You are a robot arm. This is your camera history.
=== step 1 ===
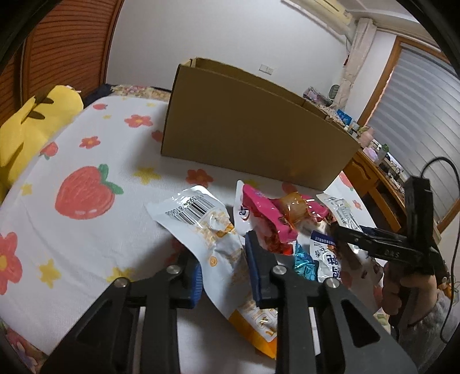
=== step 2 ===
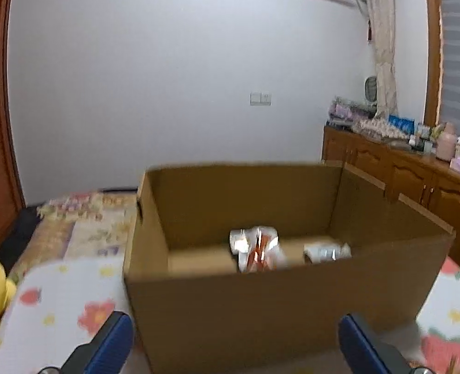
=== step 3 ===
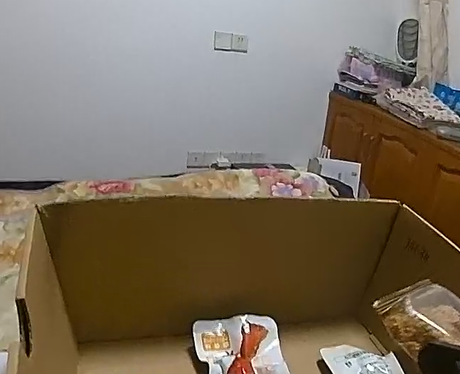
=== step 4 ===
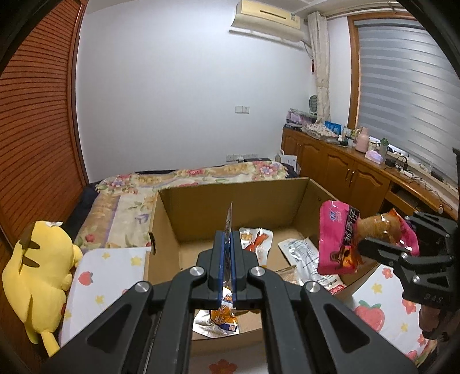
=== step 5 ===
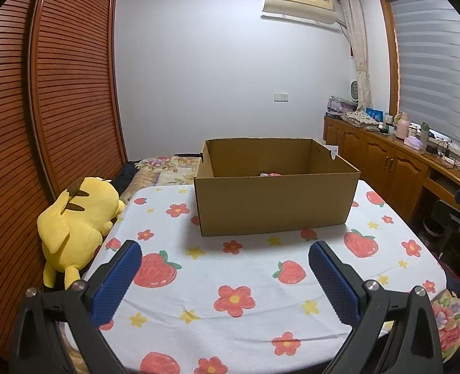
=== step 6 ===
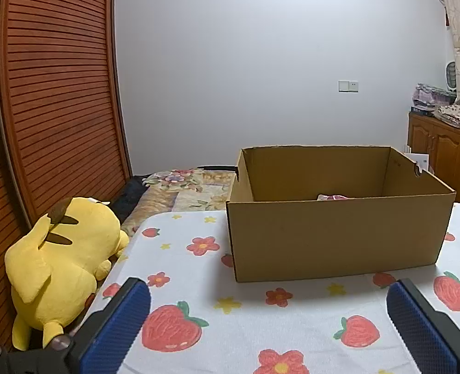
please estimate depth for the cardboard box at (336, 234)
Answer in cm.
32.2

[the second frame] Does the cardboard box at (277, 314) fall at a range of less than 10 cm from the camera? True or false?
False

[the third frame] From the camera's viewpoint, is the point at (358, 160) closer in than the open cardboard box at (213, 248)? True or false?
False

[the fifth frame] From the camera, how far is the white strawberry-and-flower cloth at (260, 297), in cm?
24.6

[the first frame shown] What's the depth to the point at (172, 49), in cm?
140.3

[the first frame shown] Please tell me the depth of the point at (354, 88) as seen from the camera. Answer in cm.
148.2

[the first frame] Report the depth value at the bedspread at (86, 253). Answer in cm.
10.4

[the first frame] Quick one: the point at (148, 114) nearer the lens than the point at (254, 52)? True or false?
True

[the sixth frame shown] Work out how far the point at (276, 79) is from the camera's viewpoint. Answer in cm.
207.0

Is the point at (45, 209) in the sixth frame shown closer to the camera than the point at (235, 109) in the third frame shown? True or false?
True

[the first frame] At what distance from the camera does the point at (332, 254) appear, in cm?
18.2

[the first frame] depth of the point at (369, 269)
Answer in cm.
19.8

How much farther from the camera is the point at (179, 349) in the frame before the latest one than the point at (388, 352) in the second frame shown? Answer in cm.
10.5

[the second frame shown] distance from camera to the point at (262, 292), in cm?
17.5

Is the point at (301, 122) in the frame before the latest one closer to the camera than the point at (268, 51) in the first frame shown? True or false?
False

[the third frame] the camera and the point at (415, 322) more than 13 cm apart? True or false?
True

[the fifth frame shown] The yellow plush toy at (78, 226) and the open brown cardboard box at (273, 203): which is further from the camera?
yellow plush toy

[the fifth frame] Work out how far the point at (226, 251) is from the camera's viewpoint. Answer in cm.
33.1

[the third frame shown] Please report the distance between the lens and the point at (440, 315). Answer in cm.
18.5

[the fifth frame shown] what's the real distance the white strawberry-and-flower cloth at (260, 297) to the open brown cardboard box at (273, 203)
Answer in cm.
15.7

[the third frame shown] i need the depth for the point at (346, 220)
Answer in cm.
35.7

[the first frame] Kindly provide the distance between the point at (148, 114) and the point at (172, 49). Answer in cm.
184.7

